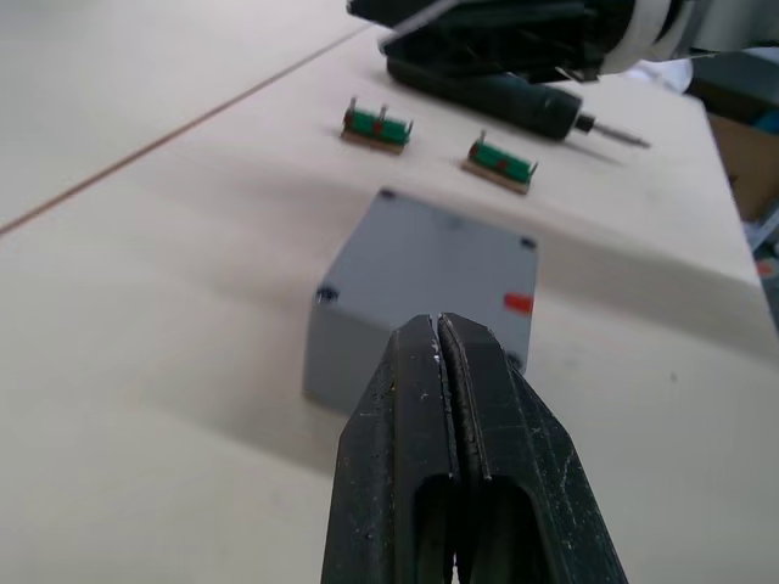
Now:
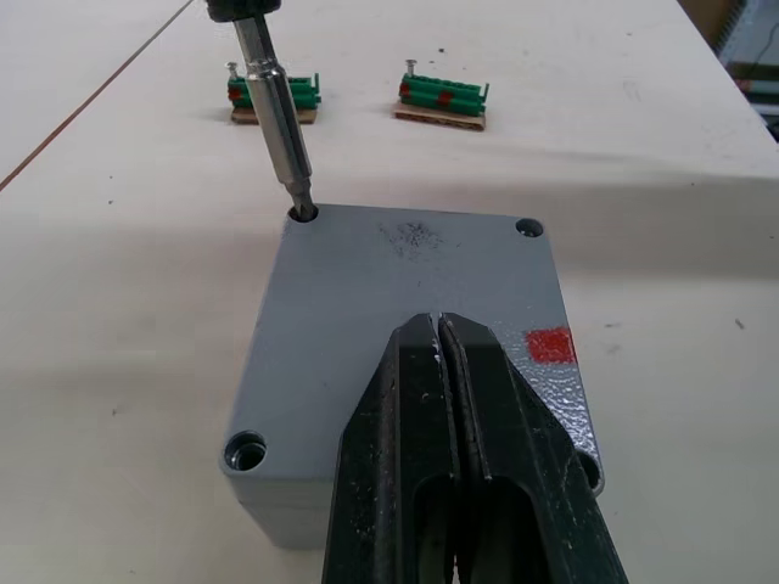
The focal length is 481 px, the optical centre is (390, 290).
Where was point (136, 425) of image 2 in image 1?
[233, 299]
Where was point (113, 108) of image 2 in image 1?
[259, 107]
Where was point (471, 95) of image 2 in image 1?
[522, 168]
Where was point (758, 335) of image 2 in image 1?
[687, 387]
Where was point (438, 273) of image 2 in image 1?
[461, 246]
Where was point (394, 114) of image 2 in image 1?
[461, 167]
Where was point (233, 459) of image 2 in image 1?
[321, 296]
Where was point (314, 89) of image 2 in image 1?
[406, 133]
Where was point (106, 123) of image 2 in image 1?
[252, 115]
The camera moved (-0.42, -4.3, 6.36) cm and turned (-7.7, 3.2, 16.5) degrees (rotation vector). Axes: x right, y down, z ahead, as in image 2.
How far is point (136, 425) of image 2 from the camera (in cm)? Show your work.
Match in image 1: (233, 299)
Lens distortion: small
Corrected for the turn = (233, 299) rotated by (7.7, -3.2, -16.5) degrees = (203, 284)
Disparity in y = 284 - 425 = -141 px
Pixels from centre = 284 - 290 = -6 px
Depth = (focal length × move down - pixels from centre × move ahead) / disparity = (481 × (-4.3) - (-6) × 6.36) / (-141) = (-2068.3 - (-38.16)) / (-141) = -2030.14 / (-141) = 14.4 cm
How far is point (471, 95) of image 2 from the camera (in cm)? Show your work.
Match in image 1: (522, 168)
Lens distortion: small
Corrected for the turn = (522, 168) rotated by (7.7, -3.2, -16.5) degrees = (449, 69)
Disparity in y = 69 - 95 = -26 px
Pixels from centre = 69 - 290 = -221 px
Depth = (focal length × move down - pixels from centre × move ahead) / disparity = (481 × (-4.3) - (-221) × 6.36) / (-26) = (-2068.3 - (-1405.56)) / (-26) = -662.74 / (-26) = 25.5 cm
